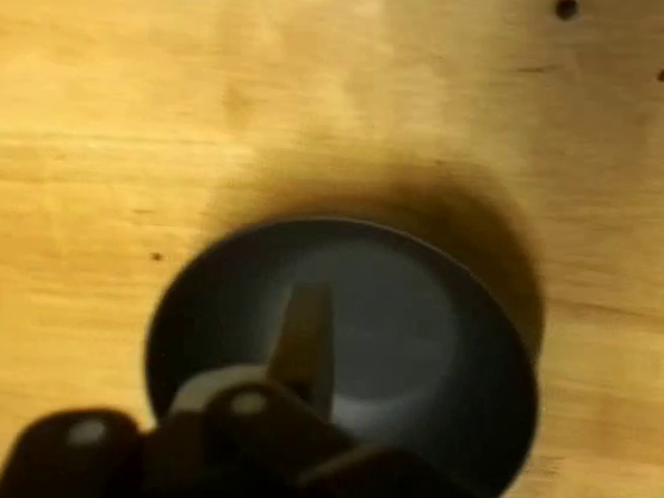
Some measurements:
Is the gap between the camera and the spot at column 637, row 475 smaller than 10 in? no
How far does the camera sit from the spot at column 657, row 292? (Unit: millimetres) Roughly 397 mm.
